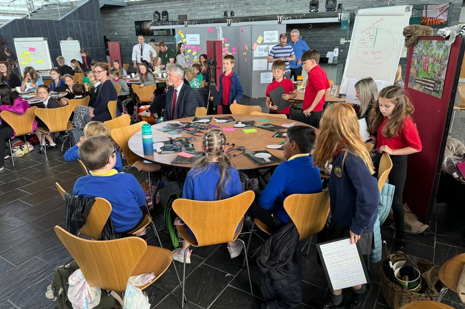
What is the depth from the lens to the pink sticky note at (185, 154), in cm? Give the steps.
Edge pixels: (179, 153), (193, 156)
Physical size across the line of sight ≈ 12.4 cm
Apparent size = √((193 - 179)² + (156 - 153)²) = 14 px
Focal length ≈ 320 px
Distance = focal length · physical size / apparent size = 320 · 12.4 / 14 = 283.4 cm
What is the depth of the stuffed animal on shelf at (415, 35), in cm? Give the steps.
Edge pixels: (404, 43), (432, 28)
Physical size across the line of sight ≈ 30.7 cm
Apparent size = √((432 - 404)² + (43 - 28)²) = 32 px
Distance = focal length · physical size / apparent size = 320 · 30.7 / 32 = 307.0 cm
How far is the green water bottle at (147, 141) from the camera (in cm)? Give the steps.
Edge pixels: (146, 123), (149, 155)
Physical size across the line of sight ≈ 27.5 cm
Apparent size = √((149 - 146)² + (155 - 123)²) = 32 px
Distance = focal length · physical size / apparent size = 320 · 27.5 / 32 = 275.0 cm
